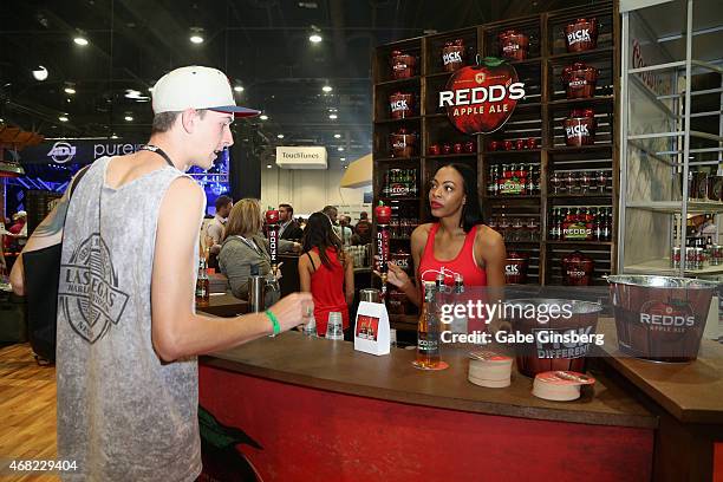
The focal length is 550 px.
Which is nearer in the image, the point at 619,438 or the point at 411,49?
the point at 619,438

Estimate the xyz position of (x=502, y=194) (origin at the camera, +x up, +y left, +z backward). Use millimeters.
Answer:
(358, -1083, -4207)

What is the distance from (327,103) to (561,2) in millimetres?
7578

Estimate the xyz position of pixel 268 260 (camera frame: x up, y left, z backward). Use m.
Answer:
(-0.16, 0.74, -4.37)

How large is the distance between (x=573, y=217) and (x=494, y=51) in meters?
1.47

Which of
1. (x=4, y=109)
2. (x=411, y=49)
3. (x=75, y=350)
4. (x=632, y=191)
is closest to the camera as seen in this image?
(x=75, y=350)

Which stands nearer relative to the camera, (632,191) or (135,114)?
(632,191)

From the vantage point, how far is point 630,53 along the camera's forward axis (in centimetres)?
353

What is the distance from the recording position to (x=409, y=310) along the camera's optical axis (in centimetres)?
466

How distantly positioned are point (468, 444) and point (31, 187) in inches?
626

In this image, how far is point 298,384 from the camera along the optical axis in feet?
5.74

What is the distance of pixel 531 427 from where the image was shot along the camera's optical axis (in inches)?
57.1

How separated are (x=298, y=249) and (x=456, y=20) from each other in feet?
13.0

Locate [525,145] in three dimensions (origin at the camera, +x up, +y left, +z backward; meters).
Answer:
(0.72, -1.23, -4.14)

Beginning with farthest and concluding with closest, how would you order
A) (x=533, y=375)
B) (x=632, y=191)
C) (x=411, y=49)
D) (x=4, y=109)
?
1. (x=4, y=109)
2. (x=411, y=49)
3. (x=632, y=191)
4. (x=533, y=375)

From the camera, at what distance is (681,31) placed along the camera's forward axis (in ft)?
13.2

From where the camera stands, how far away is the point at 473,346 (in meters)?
1.79

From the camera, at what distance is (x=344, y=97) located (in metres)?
12.6

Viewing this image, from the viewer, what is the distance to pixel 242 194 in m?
12.7

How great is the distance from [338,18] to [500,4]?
272cm

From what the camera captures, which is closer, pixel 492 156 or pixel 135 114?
pixel 492 156

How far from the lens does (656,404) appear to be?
4.45 ft

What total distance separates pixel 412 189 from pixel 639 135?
177 centimetres
